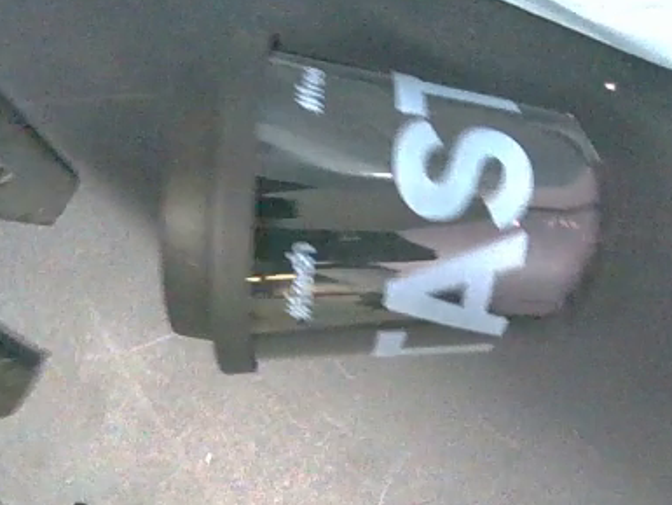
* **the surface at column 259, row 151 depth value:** 14.0 centimetres
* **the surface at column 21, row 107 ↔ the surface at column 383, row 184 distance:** 16.2 centimetres
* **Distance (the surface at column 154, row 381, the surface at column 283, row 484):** 5.6 centimetres
